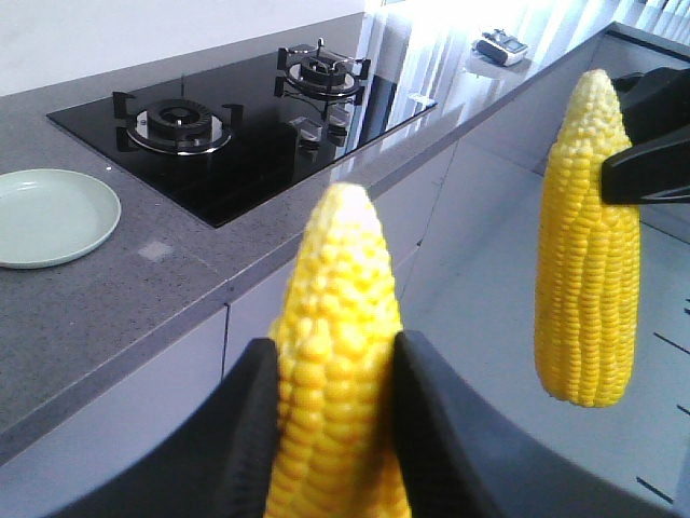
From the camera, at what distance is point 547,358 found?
30.0 cm

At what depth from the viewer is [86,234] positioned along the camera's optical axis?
2.271 feet

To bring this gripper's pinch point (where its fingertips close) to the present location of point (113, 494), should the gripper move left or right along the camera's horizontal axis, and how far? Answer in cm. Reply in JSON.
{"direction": "left", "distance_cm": 2.7}

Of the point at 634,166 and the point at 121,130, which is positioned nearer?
the point at 634,166

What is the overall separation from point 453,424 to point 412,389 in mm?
19

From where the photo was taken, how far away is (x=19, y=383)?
0.53 m

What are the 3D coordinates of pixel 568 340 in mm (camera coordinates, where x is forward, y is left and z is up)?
(285, -124, -56)

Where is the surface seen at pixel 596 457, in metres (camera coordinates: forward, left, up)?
(1.679, -0.821, -0.696)

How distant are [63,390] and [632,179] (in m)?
0.53

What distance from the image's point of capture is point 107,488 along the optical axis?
0.07 meters

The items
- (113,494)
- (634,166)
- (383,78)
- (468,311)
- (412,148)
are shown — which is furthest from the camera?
(468,311)

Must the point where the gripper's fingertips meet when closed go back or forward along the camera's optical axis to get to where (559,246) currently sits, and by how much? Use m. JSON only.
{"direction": "forward", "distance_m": 0.150}

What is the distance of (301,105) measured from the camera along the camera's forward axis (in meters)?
1.12

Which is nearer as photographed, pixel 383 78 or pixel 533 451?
pixel 533 451

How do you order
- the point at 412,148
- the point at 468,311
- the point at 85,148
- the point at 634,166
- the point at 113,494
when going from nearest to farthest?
the point at 113,494 < the point at 634,166 < the point at 85,148 < the point at 412,148 < the point at 468,311

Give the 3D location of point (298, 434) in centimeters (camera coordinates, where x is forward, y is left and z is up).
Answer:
(11.3, 0.8, -4.2)

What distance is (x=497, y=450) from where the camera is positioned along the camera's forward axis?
72mm

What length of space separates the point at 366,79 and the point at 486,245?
52.22 inches

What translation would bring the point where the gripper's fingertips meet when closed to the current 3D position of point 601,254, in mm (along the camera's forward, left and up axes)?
(140, -129, 21)

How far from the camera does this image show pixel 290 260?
783 mm

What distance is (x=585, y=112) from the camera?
0.26 meters

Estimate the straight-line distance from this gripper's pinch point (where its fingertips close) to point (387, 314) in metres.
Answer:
0.02

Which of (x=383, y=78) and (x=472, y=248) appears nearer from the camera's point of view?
(x=383, y=78)

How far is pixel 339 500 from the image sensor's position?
0.366ft

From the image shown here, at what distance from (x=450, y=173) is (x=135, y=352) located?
0.91 m

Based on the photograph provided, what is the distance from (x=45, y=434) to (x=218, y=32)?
102.5 centimetres

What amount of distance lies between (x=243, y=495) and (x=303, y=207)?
76.9 cm
